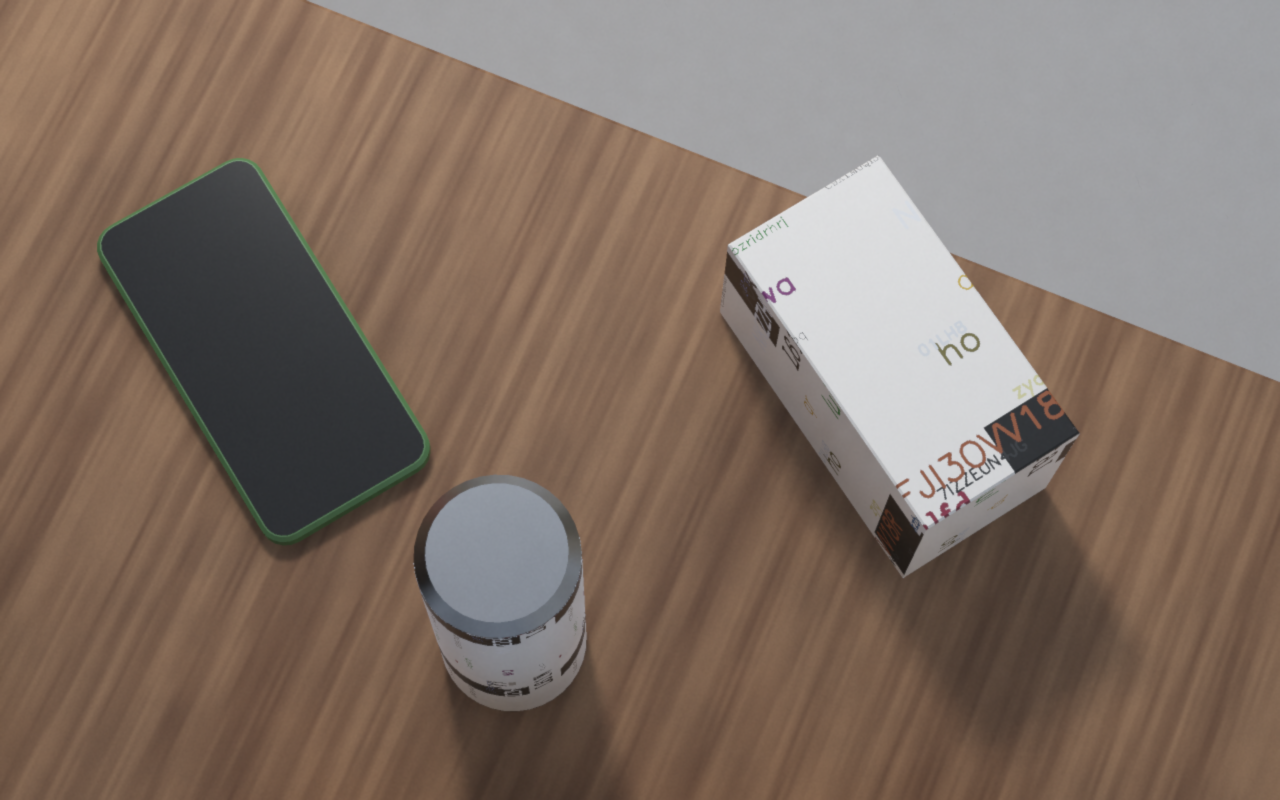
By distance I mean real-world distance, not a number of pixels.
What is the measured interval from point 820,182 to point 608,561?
0.878 metres

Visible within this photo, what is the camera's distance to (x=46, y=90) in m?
0.944

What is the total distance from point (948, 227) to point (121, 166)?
35.06 inches

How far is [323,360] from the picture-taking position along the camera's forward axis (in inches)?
35.53

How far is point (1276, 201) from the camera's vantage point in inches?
67.96

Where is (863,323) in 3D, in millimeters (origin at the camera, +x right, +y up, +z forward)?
(79, 27, 842)

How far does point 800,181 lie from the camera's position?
5.667 feet

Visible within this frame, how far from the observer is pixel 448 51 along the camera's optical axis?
175.6 centimetres

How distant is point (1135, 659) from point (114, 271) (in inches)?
16.14

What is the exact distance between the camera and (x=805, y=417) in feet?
2.909

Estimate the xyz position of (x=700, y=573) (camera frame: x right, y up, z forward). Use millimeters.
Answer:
(22, -64, 887)

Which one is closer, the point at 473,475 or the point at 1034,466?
the point at 1034,466

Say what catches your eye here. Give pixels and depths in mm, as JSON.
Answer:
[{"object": "can", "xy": [504, 590], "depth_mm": 747}]

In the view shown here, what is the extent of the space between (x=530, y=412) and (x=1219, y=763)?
28.4 centimetres

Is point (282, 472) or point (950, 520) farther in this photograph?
point (282, 472)

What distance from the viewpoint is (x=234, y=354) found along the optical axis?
903 millimetres

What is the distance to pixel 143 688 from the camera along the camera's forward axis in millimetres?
872

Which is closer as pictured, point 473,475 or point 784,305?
point 784,305
